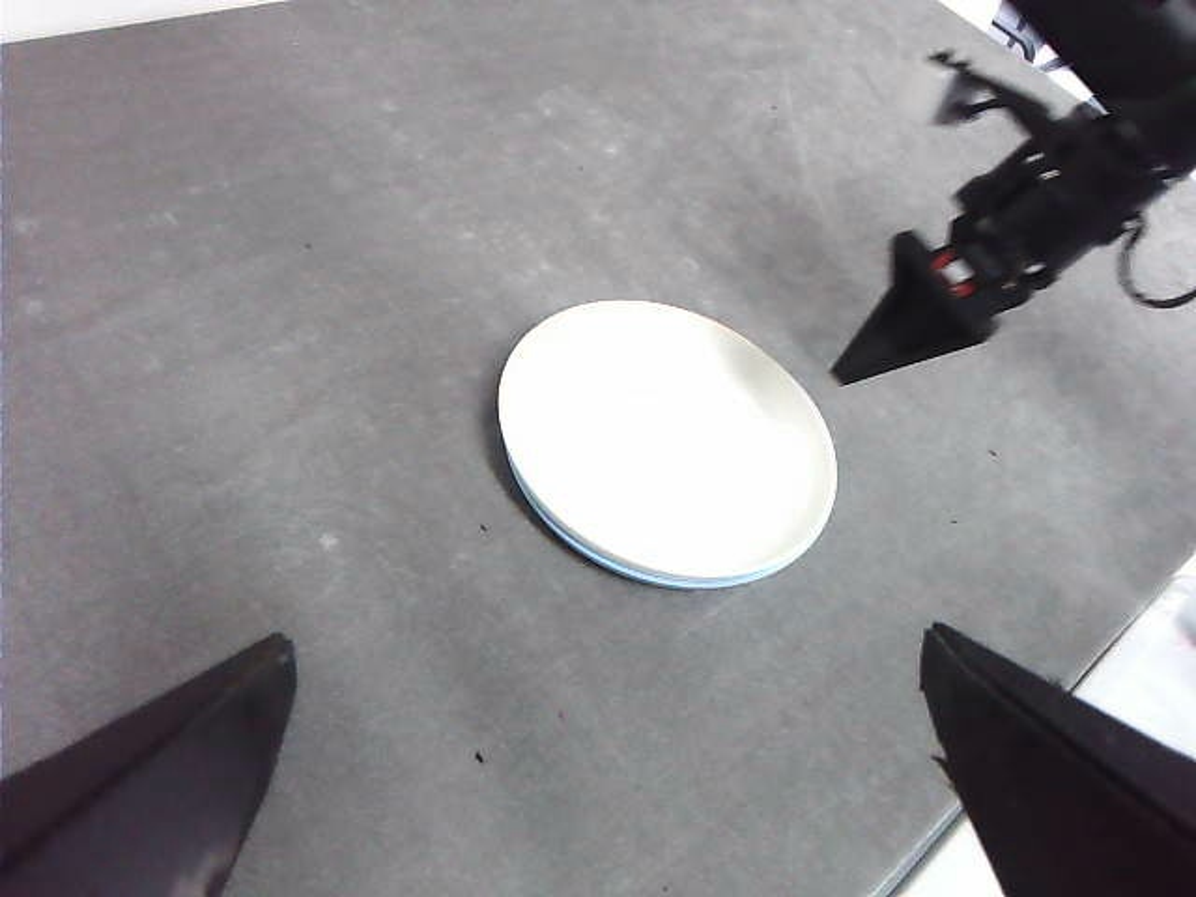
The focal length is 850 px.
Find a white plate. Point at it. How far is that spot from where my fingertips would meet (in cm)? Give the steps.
Where the fingertips would meet: pixel (618, 653), depth: about 12.3 cm
White plate: pixel (666, 447), depth: about 51.0 cm
Forward = object depth - fingertip depth = 51.0 - 12.3 = 38.7 cm
Right of the fingertips: about 3.2 cm
Down from the fingertips: about -3.1 cm
Distance = sqrt(forward^2 + right^2 + down^2) = sqrt(38.7^2 + 3.2^2 + (-3.1)^2) = 39.0 cm
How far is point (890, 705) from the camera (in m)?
0.45
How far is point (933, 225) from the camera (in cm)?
72.4
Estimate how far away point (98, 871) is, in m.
0.08
